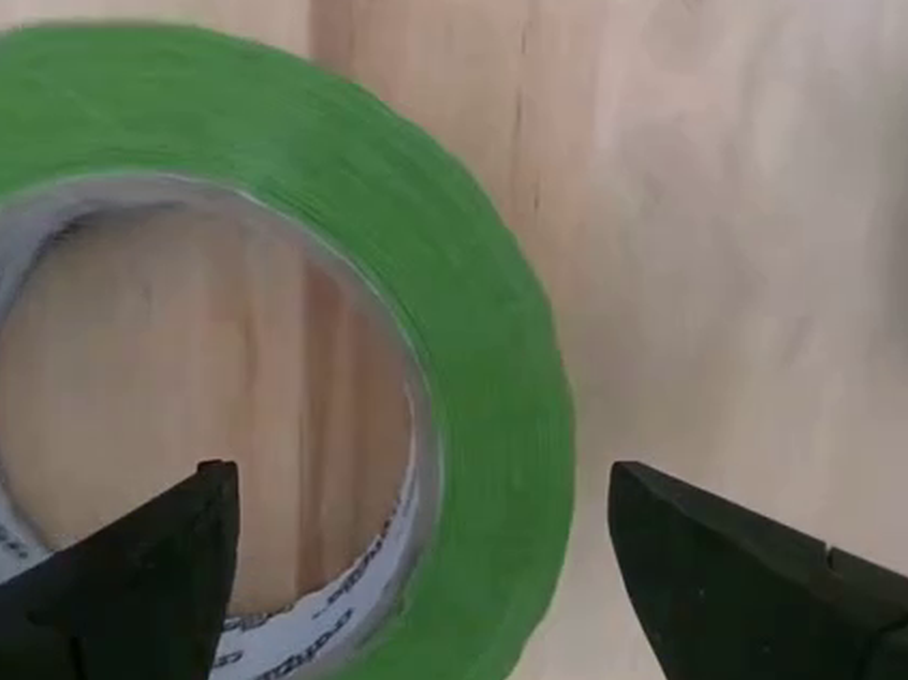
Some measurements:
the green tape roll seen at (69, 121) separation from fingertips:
7.4 cm.
